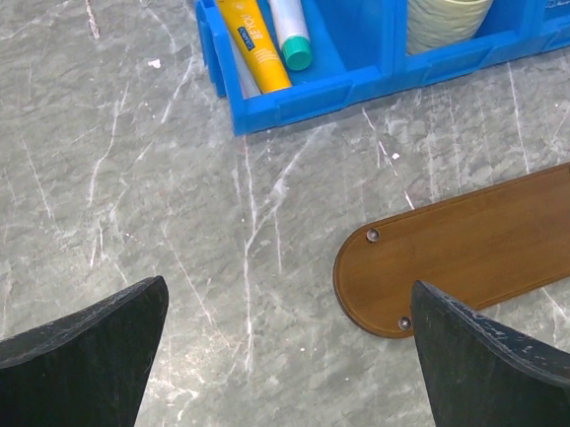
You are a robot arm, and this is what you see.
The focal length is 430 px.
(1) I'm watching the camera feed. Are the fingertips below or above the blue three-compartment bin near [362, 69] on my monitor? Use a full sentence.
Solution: In the picture, the fingertips are below the blue three-compartment bin near [362, 69].
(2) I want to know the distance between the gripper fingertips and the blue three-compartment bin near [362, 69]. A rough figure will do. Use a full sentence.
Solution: Right now, the blue three-compartment bin near [362, 69] is 0.30 m from the gripper tips.
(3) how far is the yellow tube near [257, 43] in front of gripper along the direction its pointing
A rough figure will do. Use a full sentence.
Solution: The fingertips would come level with the yellow tube near [257, 43] after a forward move of 0.33 m.
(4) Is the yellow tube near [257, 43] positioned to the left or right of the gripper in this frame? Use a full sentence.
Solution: Horizontally, the yellow tube near [257, 43] is offset from the gripper to the left.
